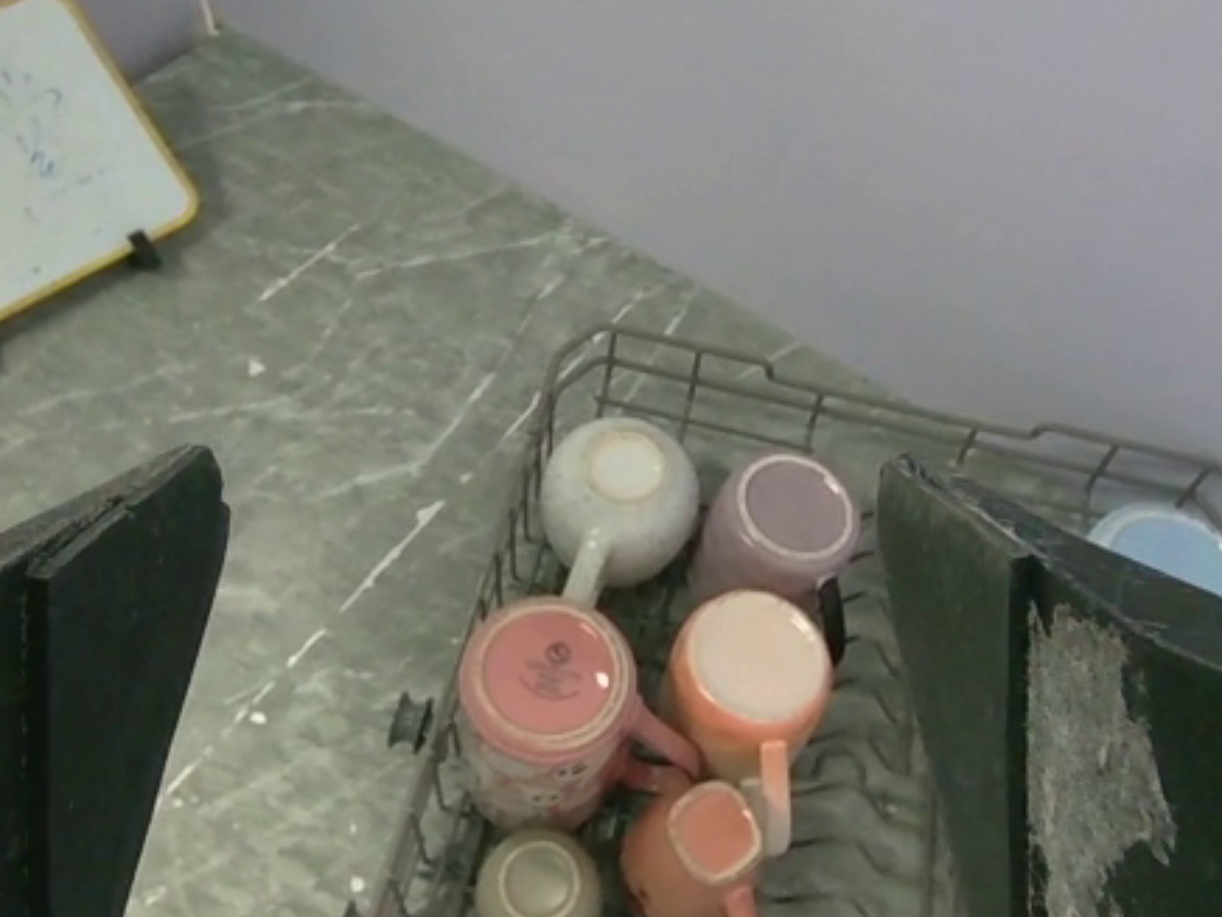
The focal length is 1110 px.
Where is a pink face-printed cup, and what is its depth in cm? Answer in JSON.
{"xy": [556, 719], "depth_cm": 52.2}
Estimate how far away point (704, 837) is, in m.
0.519
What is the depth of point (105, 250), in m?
0.825
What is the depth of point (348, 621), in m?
0.682
